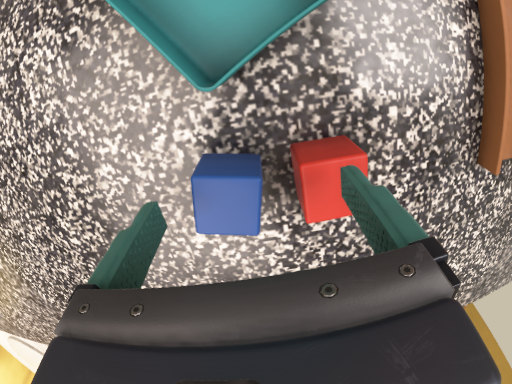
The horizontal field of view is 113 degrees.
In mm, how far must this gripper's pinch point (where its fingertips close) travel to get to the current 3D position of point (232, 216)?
39

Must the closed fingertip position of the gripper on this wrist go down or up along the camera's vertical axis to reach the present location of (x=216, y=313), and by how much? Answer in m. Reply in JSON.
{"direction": "down", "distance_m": 0.025}

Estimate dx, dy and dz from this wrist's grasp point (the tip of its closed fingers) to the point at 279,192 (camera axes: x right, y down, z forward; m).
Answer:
(0.026, -0.003, 0.083)

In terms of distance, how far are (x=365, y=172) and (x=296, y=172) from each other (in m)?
0.05

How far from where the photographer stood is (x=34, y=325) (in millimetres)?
390

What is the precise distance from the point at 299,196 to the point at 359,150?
62 millimetres

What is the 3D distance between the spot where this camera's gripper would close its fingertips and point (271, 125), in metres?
0.08

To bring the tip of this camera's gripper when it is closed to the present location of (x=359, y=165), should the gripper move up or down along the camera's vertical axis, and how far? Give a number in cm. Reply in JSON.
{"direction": "up", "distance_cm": 2.2}

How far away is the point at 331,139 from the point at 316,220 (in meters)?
0.07

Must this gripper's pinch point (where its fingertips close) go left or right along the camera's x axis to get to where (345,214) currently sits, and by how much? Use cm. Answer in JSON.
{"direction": "right", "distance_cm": 7.2}

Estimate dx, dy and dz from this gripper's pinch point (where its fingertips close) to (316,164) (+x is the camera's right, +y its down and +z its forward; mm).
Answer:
(45, -22, 17)

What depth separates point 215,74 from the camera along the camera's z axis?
184mm

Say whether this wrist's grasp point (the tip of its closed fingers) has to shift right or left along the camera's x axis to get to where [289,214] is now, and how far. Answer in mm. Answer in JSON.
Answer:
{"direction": "right", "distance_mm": 37}

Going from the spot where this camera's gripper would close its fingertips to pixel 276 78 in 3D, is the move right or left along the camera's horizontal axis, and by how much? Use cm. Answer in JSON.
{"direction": "right", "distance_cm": 2.0}

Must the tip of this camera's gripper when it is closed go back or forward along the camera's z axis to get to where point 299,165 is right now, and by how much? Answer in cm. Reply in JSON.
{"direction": "forward", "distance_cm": 2.0}

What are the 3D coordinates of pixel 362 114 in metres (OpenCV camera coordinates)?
(0.091, -0.066, 0.201)

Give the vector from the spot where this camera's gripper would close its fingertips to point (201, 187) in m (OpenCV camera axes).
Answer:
(-0.033, -0.007, 0.023)

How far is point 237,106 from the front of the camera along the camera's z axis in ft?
0.65

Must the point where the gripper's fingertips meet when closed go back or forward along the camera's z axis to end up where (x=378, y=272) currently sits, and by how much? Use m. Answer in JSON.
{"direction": "back", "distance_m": 0.096}

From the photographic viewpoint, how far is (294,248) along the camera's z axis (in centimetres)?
26.7
